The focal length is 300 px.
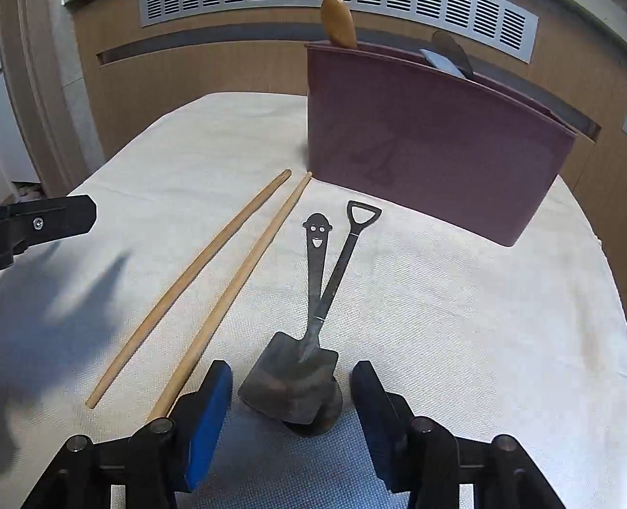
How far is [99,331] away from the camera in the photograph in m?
0.123

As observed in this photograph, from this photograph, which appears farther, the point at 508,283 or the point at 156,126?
the point at 156,126

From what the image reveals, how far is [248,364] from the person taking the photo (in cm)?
12.1

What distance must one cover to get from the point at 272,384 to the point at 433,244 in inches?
5.27

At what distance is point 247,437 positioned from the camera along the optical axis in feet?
0.322

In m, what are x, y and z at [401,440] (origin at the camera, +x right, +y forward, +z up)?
(0.024, 0.066, -0.048)

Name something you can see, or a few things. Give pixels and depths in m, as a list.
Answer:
- shovel-shaped spoon (294, 378): 0.117 m
- smiley-face cut-out handle (317, 241): 0.178 m

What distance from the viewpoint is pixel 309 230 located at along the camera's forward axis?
18.4 centimetres

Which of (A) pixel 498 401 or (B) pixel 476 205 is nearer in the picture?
(A) pixel 498 401

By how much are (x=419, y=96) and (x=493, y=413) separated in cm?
17.4

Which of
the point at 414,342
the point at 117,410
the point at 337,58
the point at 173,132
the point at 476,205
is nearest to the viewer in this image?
the point at 117,410

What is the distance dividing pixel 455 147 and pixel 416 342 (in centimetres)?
12.1

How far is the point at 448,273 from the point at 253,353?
12.1 centimetres

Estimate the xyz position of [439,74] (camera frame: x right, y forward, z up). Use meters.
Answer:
(0.073, 0.138, 0.104)

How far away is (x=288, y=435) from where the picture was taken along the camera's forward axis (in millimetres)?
101

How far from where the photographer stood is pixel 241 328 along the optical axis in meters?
0.133

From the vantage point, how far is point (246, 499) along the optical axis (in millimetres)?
80

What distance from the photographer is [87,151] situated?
0.507 m
